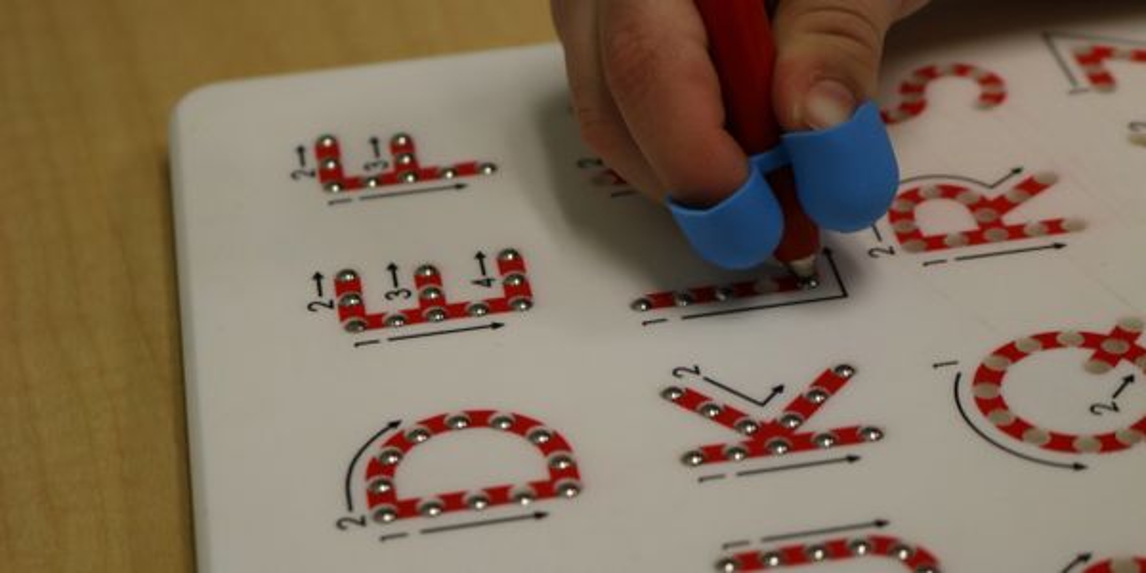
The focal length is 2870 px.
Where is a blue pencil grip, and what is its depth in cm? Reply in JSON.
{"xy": [822, 190], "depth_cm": 54.1}
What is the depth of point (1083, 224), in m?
0.583
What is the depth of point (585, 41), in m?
0.579
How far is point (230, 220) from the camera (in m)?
0.604
